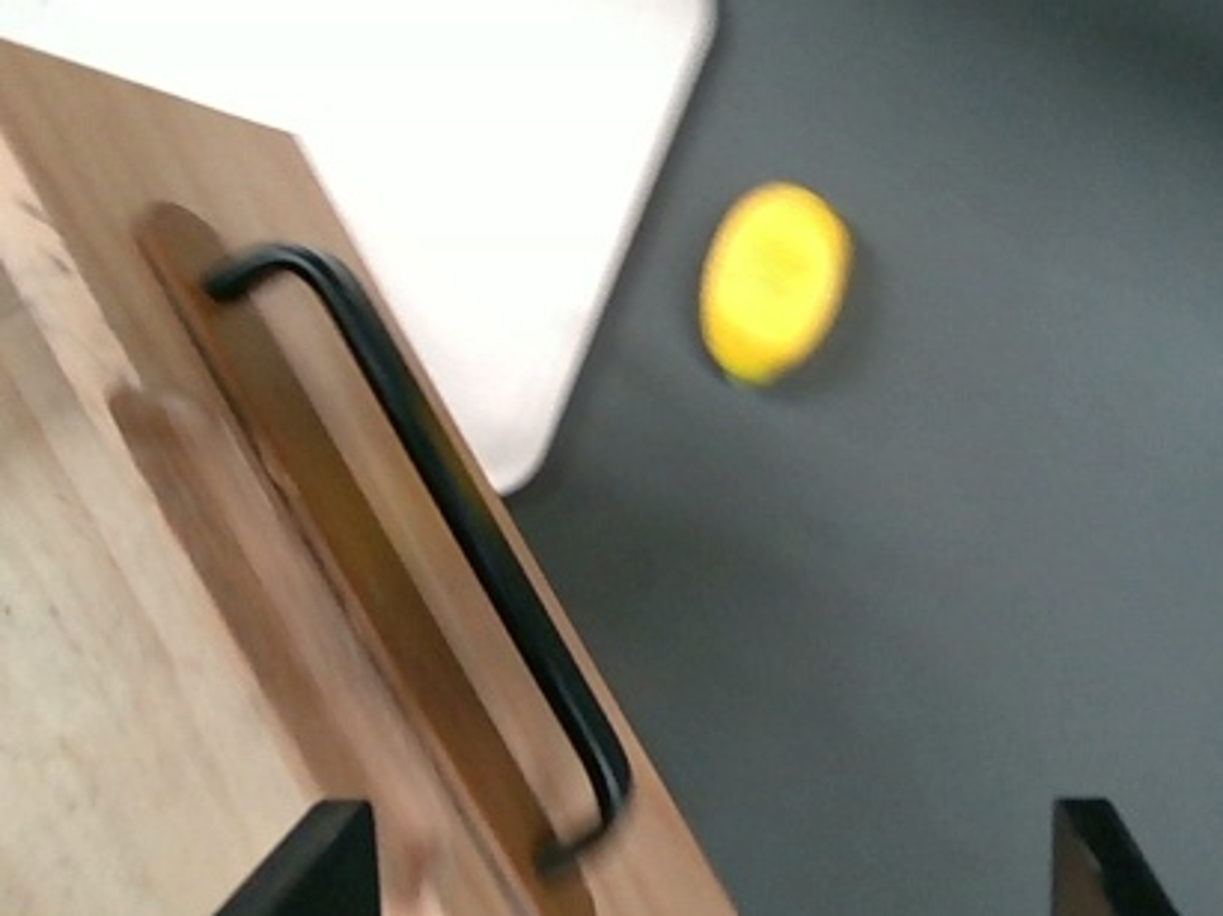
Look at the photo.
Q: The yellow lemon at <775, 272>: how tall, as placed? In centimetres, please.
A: 4.2 centimetres
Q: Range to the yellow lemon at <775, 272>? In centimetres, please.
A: 48.7 centimetres
